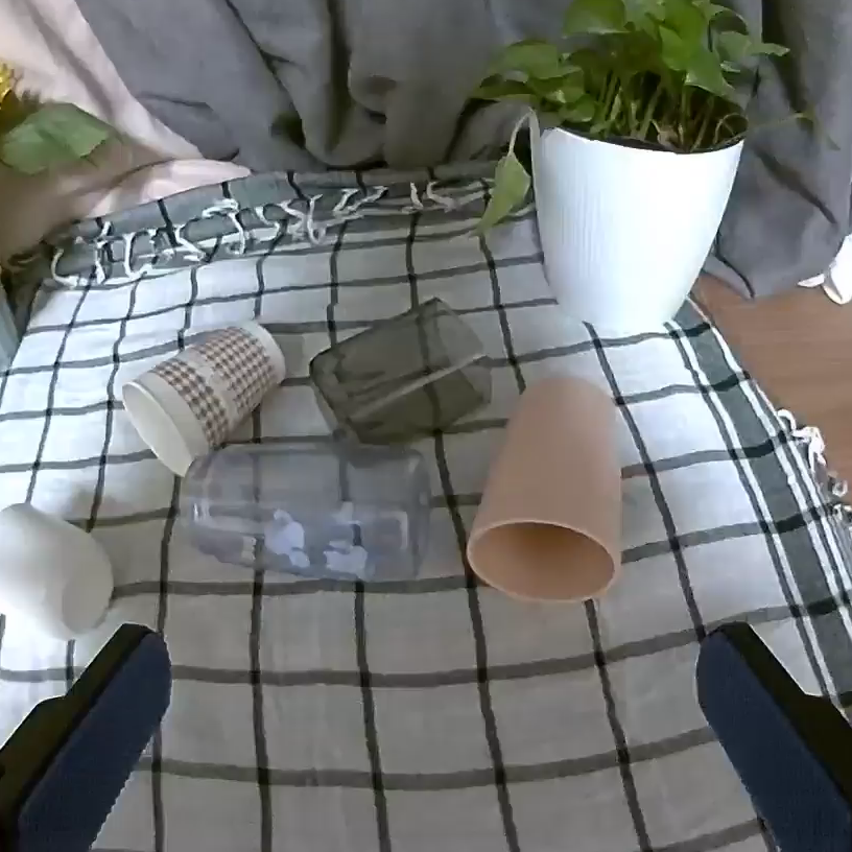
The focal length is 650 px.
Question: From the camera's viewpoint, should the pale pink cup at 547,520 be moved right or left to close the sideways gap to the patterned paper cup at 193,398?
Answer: left

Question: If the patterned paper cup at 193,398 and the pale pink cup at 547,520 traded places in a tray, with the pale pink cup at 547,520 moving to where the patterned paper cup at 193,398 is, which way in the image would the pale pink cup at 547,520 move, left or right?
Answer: left

